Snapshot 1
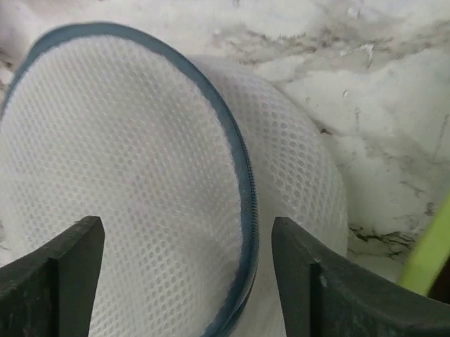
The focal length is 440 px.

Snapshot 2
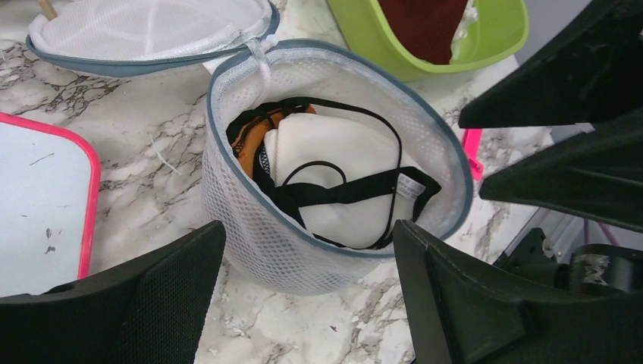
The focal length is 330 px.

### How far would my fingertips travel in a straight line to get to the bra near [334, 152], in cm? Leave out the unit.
12.5

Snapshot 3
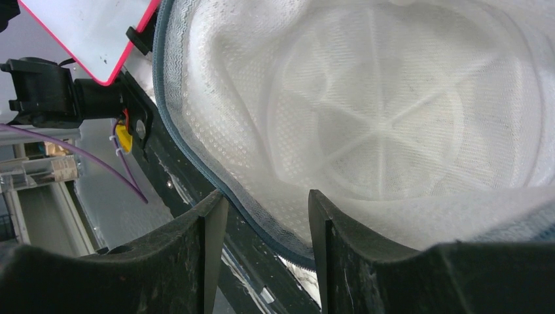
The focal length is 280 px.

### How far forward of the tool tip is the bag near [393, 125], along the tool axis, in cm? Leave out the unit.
4.5

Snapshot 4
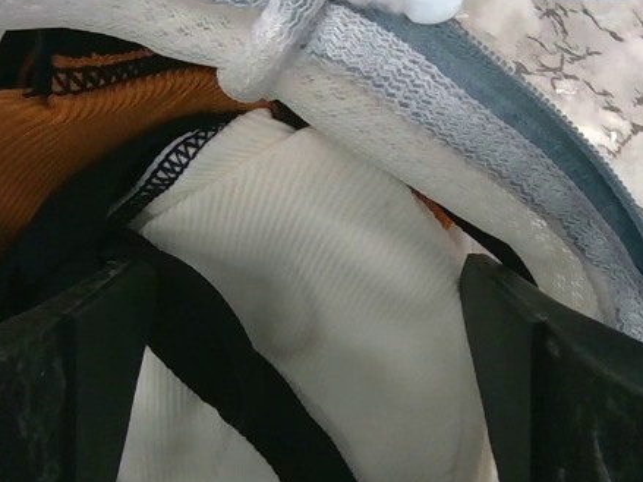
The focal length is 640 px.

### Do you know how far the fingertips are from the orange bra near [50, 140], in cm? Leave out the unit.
6.2

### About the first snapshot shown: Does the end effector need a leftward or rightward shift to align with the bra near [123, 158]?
left

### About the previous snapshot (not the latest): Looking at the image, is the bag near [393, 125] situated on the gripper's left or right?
right

